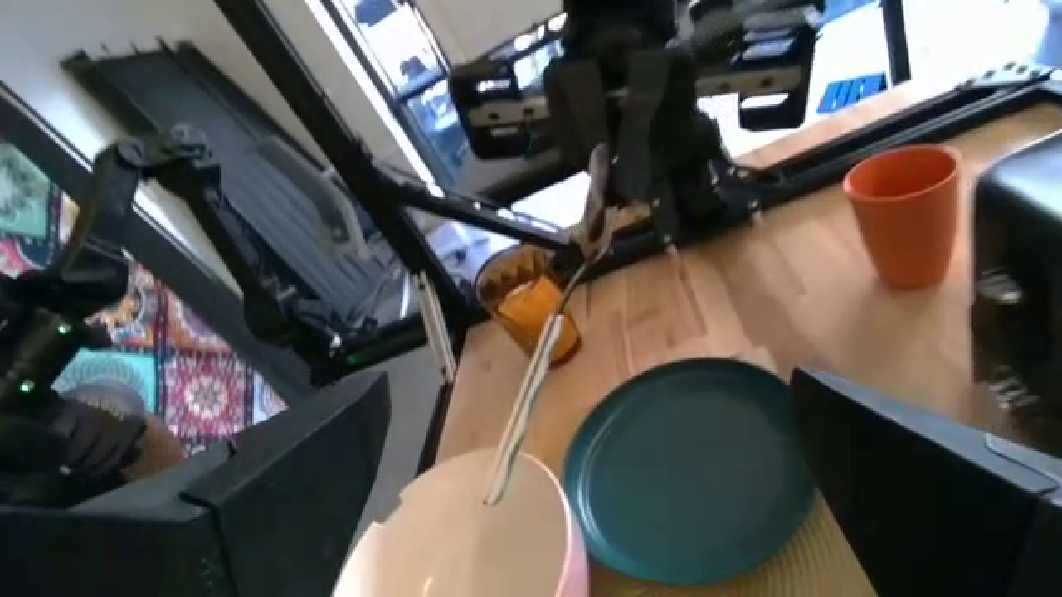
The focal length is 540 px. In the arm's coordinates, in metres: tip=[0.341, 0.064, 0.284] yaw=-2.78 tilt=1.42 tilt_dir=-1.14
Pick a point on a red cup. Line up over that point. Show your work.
Red cup: pixel (905, 214)
Going straight down, the gripper lands: below the image
Offset right in the image ≈ 0.207 m
Offset up in the image ≈ 0.311 m
Image right, in the arm's axes = (cos(yaw), sin(yaw)) = (cos(-2.78), sin(-2.78)) = (-0.935, -0.354)
Image up, in the arm's axes = (-sin(yaw), cos(yaw)) = (0.354, -0.935)
Move = offset right · image right + offset up · image up = 0.207 · (-0.935, -0.354) + 0.311 · (0.354, -0.935) = (-0.083, -0.364) m
Goal = tip + move = (0.341, 0.064) + (-0.083, -0.364) = (0.258, -0.300) m
Distance to move = √((-0.083)² + (-0.364)²) = 0.373 m
Lined up to begin with (within 0.02 m)? 0.373 ≥ 0.02, so no
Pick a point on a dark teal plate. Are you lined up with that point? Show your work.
Dark teal plate: pixel (687, 478)
Going straight down, the gripper lands: below the image
Offset right in the image ≈ -0.024 m
Offset up in the image ≈ 0.207 m
Image right, in the arm's axes = (cos(yaw), sin(yaw)) = (cos(-2.78), sin(-2.78)) = (-0.935, -0.354)
Image up, in the arm's axes = (-sin(yaw), cos(yaw)) = (0.354, -0.935)
Move = offset right · image right + offset up · image up = -0.024 · (-0.935, -0.354) + 0.207 · (0.354, -0.935) = (0.096, -0.185) m
Goal = tip + move = (0.341, 0.064) + (0.096, -0.185) = (0.437, -0.121) m
Distance to move = √(0.096² + (-0.185)²) = 0.208 m
Lined up (within 0.02 m)? 0.208 ≥ 0.02, so no
